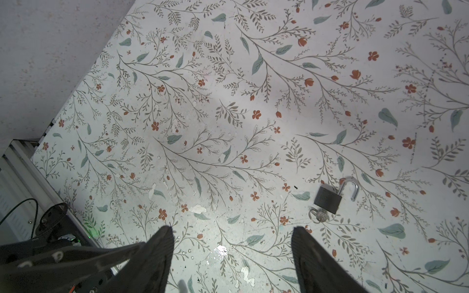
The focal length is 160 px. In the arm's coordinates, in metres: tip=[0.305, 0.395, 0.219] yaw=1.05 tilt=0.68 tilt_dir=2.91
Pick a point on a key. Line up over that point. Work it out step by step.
Key: pixel (320, 216)
Going straight down, the gripper lands at: (256, 195)
Gap right in the picture: about 0.098 m
Gap up in the picture: about -0.028 m
Picture right, in the arm's axes = (cos(yaw), sin(yaw)) = (cos(1.05), sin(1.05)) = (0.498, 0.867)
Picture up, in the arm's axes = (-sin(yaw), cos(yaw)) = (-0.867, 0.498)
Move = gap right * picture right + gap up * picture up = 0.098 * (0.498, 0.867) + (-0.028) * (-0.867, 0.498) = (0.073, 0.071) m
New position = tip + move = (0.305, 0.395) + (0.073, 0.071) = (0.378, 0.466) m
Length of the move = sqrt(0.073^2 + 0.071^2) = 0.102 m
Lined up before moving (within 0.02 m)? 0.102 >= 0.02, so no
